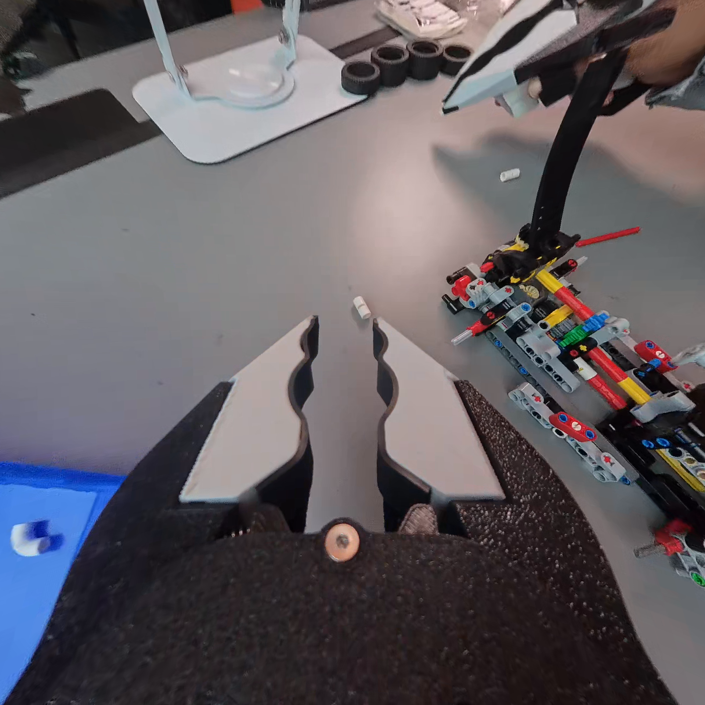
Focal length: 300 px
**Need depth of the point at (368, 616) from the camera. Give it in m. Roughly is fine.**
0.04

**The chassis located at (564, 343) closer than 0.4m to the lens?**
yes

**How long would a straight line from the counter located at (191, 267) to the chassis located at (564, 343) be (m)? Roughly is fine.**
0.28

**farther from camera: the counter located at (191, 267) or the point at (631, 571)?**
counter located at (191, 267)

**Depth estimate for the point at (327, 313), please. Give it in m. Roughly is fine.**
0.22

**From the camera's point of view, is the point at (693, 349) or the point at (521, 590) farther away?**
point at (693, 349)

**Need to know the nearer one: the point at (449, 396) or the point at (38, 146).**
point at (449, 396)

